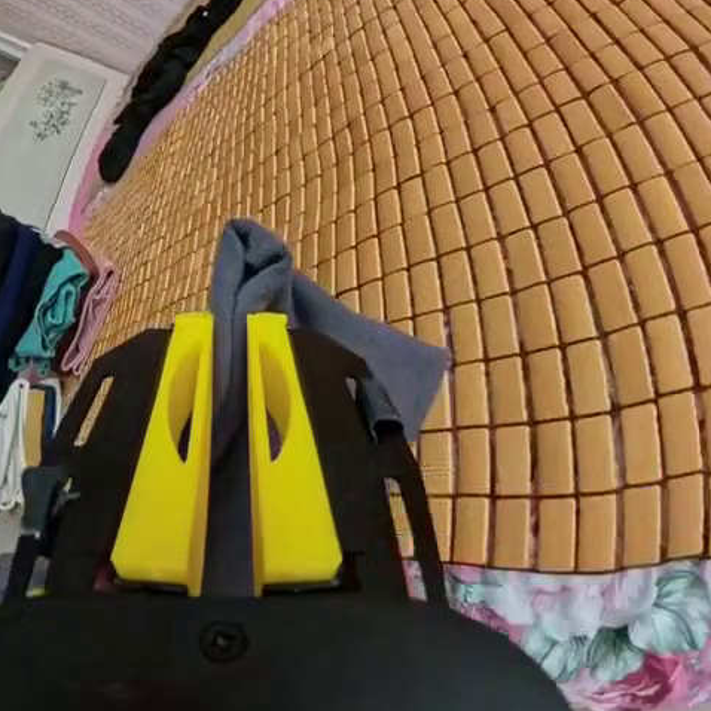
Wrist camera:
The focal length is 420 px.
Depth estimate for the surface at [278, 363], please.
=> 9.6 centimeters or so.
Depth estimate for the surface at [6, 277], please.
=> 57.8 centimeters or so.
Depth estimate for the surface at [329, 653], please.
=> 4.8 centimeters or so.
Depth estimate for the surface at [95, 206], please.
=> 107.8 centimeters or so.
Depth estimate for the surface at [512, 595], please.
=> 20.4 centimeters or so.
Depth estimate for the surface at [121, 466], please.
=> 6.6 centimeters or so.
